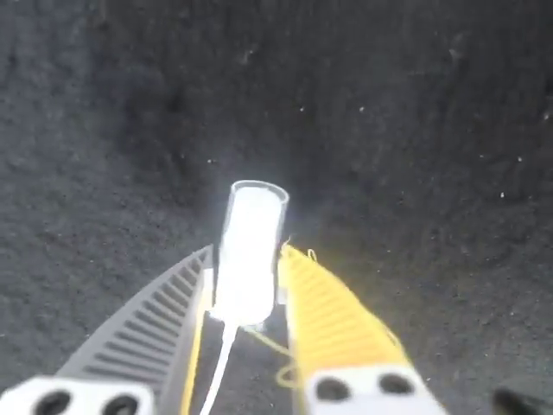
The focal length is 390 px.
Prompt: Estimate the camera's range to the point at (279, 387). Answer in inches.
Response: 6.3

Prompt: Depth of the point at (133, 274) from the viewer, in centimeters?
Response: 13.2

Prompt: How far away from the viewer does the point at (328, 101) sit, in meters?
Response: 0.111

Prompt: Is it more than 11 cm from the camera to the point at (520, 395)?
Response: yes

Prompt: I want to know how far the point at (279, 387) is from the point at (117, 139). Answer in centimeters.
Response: 11.5

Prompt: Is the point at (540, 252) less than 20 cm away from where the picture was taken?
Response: yes

